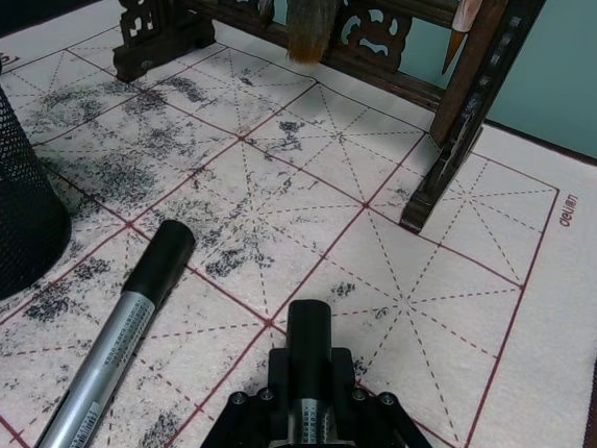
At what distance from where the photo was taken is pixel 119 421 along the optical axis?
6.33 inches

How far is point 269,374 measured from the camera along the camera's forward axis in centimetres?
15.0

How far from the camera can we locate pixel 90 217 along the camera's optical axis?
0.227m

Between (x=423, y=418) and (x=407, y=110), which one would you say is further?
(x=407, y=110)

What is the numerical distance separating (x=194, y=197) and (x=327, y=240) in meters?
0.083

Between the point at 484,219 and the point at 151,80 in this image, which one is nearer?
the point at 484,219

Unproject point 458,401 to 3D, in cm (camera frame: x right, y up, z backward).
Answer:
(7.0, -7.7, -17.7)

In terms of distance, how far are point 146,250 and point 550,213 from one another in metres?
0.243

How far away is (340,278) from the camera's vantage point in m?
0.215

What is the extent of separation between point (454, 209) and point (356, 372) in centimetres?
12.6

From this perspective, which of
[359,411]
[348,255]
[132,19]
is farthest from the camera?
[132,19]

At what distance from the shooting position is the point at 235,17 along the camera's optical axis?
281 mm

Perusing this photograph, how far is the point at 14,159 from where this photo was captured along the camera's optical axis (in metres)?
0.169

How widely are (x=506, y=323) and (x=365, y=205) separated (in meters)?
0.100

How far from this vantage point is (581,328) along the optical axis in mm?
207

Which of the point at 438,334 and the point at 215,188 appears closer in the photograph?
the point at 438,334

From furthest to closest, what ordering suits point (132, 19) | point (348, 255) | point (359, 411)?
point (132, 19)
point (348, 255)
point (359, 411)

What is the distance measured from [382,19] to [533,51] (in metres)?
0.133

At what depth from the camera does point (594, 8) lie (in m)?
0.263

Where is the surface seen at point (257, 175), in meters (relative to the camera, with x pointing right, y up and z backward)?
(-0.026, 0.031, -0.261)

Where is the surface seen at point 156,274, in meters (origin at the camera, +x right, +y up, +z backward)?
(-0.066, -0.024, -0.190)

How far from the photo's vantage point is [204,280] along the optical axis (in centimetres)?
20.7

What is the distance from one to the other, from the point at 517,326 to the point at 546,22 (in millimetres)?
210
